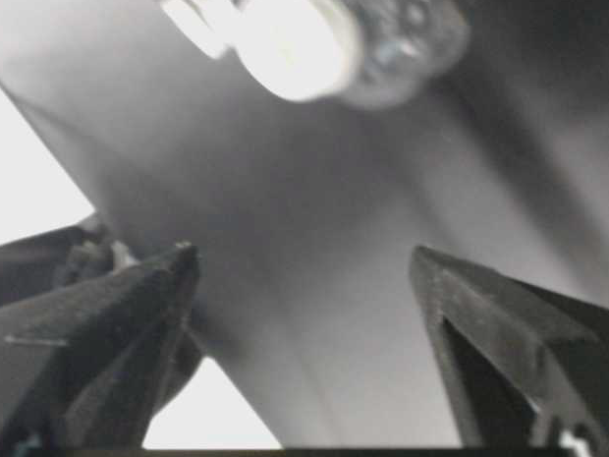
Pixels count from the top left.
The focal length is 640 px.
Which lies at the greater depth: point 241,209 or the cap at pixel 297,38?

Point 241,209.

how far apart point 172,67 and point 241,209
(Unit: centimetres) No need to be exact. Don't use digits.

Eleven centimetres.

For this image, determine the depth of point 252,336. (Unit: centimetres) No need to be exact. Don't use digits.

Forty-nine centimetres.

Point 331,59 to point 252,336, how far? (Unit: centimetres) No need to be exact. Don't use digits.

Thirty-two centimetres.

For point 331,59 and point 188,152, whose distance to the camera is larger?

Point 188,152.

